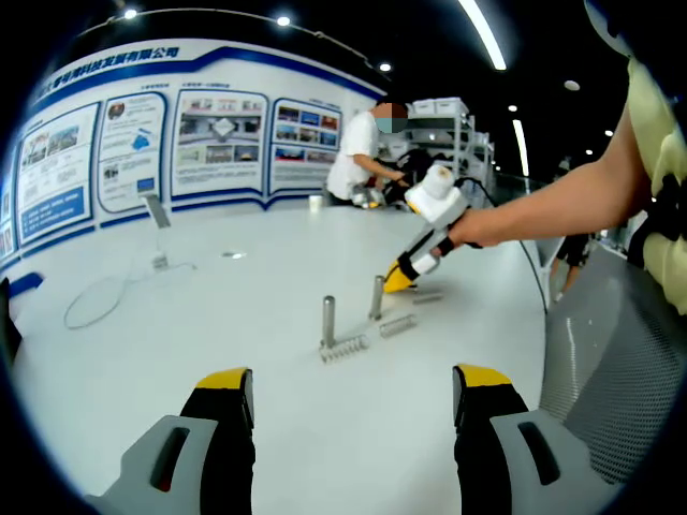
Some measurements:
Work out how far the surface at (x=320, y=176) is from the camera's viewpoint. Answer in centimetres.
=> 255.8 cm
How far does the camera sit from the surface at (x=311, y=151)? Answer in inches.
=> 92.7 in
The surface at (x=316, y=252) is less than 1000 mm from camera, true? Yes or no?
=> Yes
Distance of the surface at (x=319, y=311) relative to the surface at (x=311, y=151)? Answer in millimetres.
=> 2488 mm
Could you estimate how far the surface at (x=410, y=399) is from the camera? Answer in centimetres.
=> 16.7 cm
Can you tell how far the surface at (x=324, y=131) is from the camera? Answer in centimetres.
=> 236.7 cm
